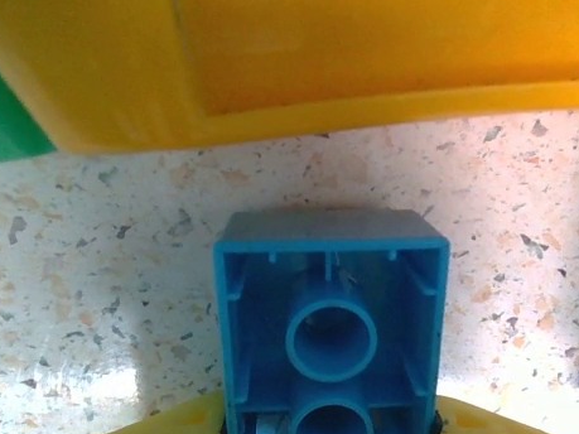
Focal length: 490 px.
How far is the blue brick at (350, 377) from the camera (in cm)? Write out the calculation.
Real size: about 3.1 cm
Edge pixels: (225, 377), (435, 377)
Size in pixels = 435 - 225 = 210 px
Distance from the camera = focal length * real size / size in pixels = 490 * 3.1 / 210 = 7.2 cm
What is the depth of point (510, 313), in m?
0.100
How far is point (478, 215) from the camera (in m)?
0.093
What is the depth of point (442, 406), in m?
0.082
